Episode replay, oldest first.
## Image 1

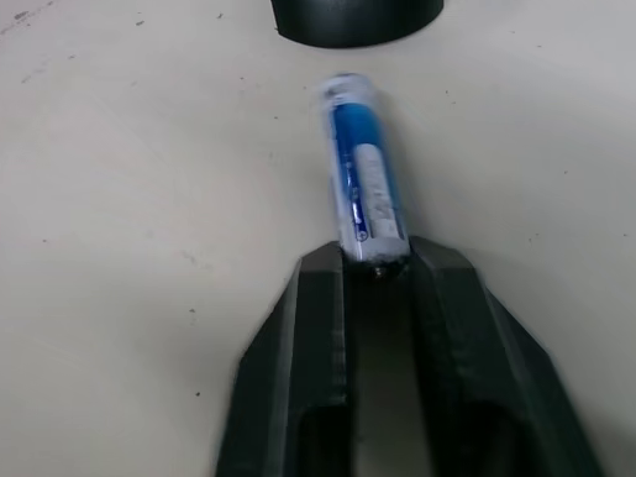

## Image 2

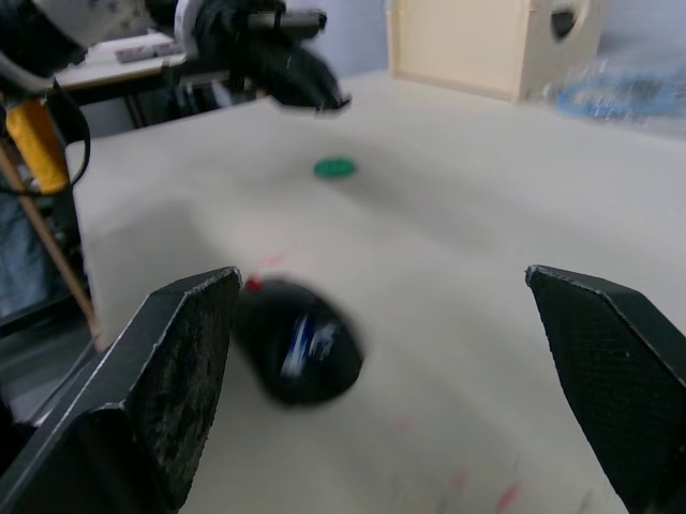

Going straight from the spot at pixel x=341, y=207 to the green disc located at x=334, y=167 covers 8.6 cm.
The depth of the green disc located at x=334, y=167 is 46.4 cm.
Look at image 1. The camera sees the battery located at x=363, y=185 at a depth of 9.7 cm.
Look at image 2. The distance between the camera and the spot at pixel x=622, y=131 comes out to 47.9 cm.
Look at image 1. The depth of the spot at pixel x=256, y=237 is 10.9 cm.
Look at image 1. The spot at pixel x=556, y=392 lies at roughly 6.3 cm from the camera.
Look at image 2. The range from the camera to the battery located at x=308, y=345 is 23.1 cm.
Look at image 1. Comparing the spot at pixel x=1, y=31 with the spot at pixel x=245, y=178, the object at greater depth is the spot at pixel x=1, y=31.
